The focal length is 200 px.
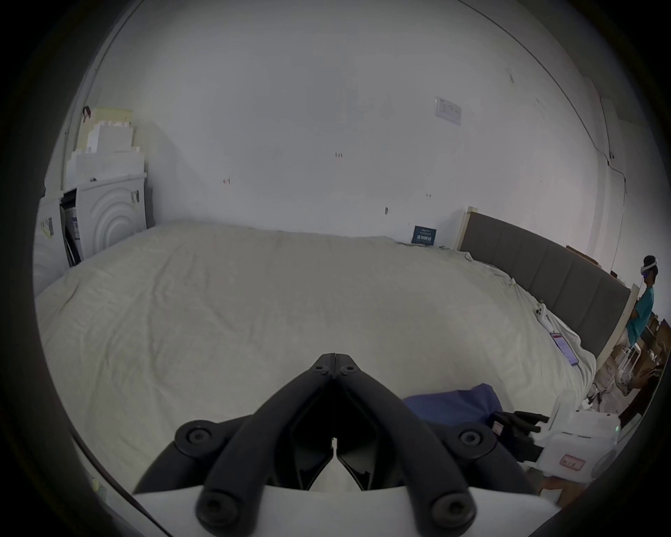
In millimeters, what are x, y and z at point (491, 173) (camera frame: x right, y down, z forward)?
(1178, -722, 1085)

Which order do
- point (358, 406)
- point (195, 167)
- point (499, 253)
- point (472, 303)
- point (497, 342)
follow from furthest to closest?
1. point (195, 167)
2. point (499, 253)
3. point (472, 303)
4. point (497, 342)
5. point (358, 406)

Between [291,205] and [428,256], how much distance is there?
0.804m

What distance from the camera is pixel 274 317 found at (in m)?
0.393

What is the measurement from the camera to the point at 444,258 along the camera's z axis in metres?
0.963

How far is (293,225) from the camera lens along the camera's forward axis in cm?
113.0

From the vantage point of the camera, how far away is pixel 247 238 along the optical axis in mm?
821

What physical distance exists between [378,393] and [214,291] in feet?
1.568

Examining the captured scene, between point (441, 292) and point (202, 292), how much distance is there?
705 millimetres

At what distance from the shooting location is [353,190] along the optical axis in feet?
3.559

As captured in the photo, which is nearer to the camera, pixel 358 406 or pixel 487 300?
pixel 358 406

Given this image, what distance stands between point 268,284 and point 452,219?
1.284 metres

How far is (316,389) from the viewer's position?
2.97 inches

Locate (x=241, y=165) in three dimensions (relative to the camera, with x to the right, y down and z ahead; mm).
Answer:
(-540, -594, 950)

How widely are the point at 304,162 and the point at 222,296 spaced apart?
879 millimetres

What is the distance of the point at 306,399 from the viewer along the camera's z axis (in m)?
0.068

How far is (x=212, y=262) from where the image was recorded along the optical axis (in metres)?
0.562

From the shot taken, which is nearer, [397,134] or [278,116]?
[278,116]

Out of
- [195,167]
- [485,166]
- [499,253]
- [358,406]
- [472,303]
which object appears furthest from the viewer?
[485,166]

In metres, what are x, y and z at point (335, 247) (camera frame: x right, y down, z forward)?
(-0.004, -0.094, 0.865)

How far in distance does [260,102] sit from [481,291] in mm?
1432

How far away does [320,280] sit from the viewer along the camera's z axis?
568mm
